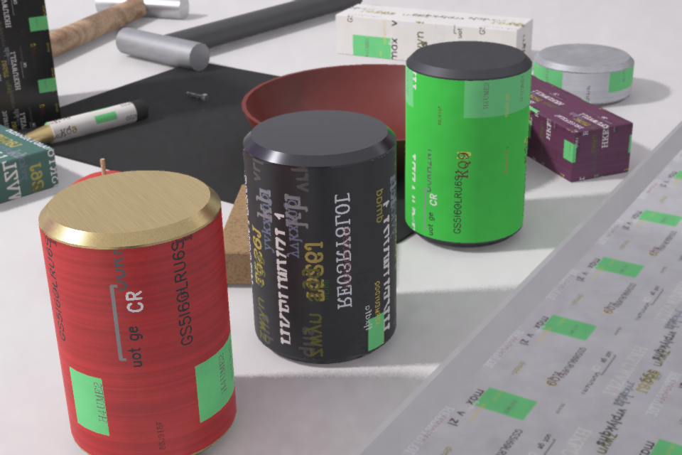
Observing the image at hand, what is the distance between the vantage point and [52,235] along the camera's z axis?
0.402 meters

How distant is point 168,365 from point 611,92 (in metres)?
0.564

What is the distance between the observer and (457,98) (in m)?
0.583

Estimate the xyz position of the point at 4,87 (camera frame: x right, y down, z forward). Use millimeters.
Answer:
(-269, -112, 825)

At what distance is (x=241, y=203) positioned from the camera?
64.2 cm

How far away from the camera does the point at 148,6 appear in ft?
3.935

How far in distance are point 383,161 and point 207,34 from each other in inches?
24.10

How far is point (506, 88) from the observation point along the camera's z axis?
58.4 centimetres

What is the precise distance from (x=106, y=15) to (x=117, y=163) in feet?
1.361

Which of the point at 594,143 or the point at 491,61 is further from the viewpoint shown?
the point at 594,143

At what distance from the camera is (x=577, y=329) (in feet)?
6.260

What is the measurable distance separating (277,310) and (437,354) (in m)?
0.084

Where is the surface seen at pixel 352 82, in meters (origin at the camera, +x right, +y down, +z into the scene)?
(0.009, -0.116, 0.831)

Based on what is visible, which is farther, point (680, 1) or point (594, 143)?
point (680, 1)

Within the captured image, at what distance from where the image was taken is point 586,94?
2.838ft

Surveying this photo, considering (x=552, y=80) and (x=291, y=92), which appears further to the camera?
(x=552, y=80)

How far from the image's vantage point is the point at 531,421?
1649 millimetres
